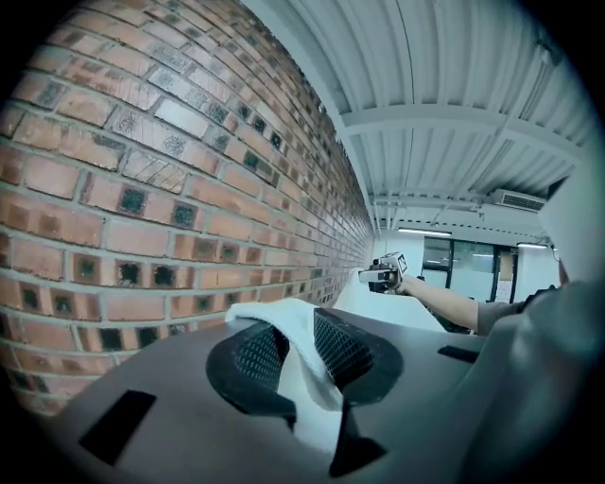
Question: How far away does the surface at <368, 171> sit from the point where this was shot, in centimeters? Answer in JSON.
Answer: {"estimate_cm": 180.9}

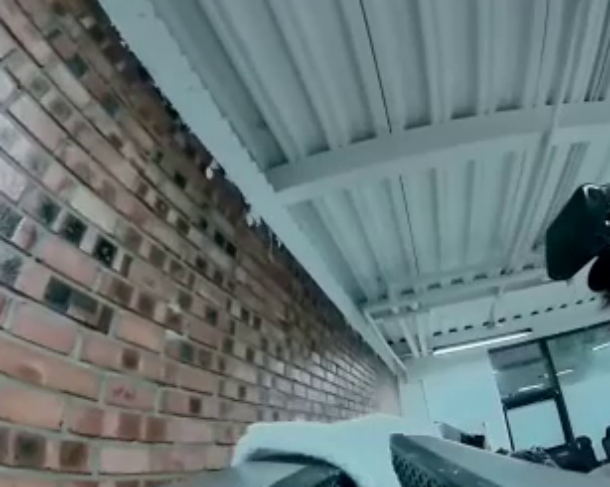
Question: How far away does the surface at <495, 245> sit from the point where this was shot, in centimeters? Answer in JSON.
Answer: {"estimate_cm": 211.3}

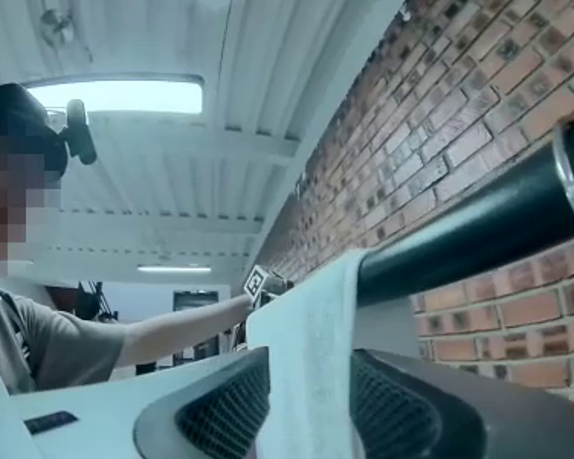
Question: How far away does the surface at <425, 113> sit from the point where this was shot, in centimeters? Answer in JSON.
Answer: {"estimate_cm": 52.9}

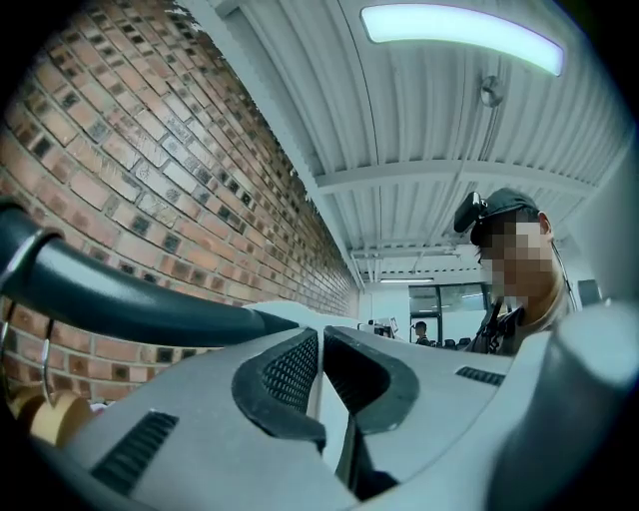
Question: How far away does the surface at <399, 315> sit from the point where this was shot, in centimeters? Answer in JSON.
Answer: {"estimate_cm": 340.4}

